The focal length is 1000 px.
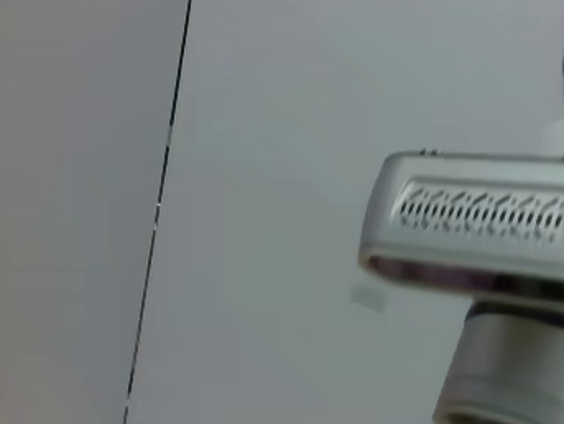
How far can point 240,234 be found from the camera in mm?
878

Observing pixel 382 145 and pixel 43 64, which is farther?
pixel 382 145

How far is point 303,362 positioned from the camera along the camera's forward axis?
0.854m

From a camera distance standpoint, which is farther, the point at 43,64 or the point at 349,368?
the point at 349,368

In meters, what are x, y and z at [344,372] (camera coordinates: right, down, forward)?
(0.053, 0.136, 0.847)

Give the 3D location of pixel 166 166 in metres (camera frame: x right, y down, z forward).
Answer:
(-0.103, -0.041, 0.896)

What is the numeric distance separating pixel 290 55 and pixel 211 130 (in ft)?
0.311

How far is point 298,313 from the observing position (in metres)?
0.861

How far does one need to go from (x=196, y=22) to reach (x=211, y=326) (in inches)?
10.76

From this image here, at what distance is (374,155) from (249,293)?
0.160 meters

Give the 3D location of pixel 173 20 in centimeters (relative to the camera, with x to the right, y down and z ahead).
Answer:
(-9.5, -16.7, 88.7)

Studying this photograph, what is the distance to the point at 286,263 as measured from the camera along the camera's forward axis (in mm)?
868

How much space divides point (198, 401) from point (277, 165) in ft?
0.719

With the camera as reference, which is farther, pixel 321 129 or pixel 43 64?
pixel 321 129

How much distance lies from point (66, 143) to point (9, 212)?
0.086m

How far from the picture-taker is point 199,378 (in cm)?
86.9

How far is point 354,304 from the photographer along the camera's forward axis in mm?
852

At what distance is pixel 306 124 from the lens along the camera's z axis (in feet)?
2.886

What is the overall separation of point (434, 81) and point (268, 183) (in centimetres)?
16.3

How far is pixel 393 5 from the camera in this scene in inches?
34.58

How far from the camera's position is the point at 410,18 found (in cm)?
87.4
